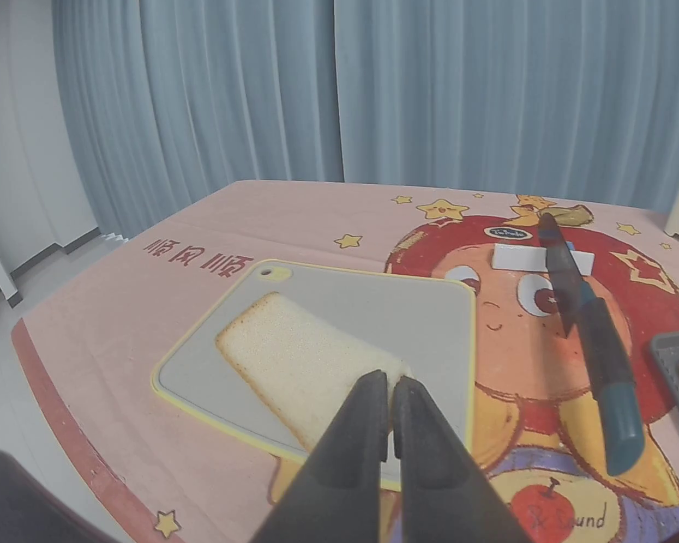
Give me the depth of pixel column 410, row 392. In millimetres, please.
82
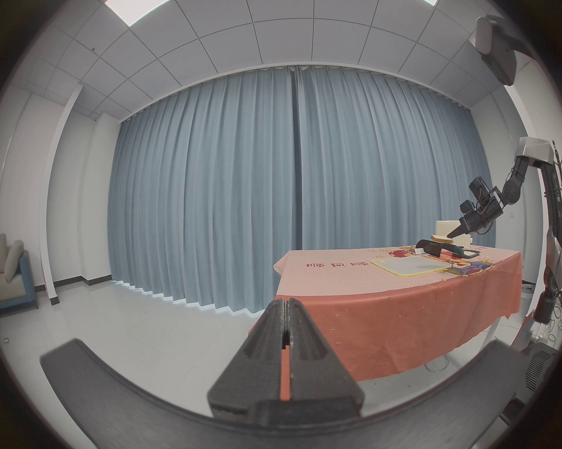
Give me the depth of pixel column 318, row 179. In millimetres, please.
1316
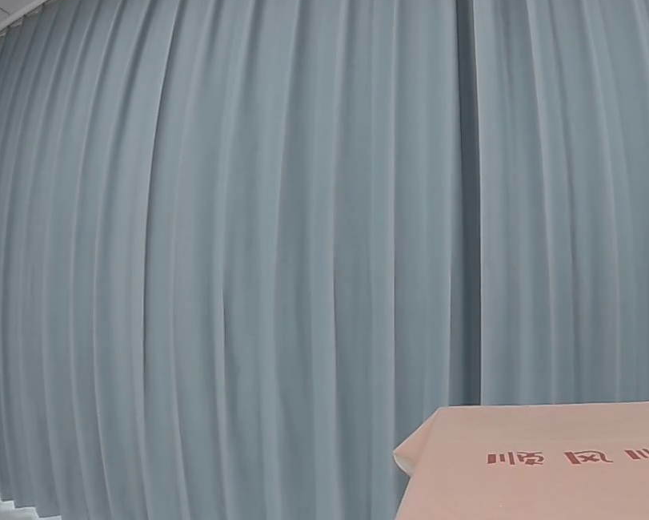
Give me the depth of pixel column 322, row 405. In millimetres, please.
1269
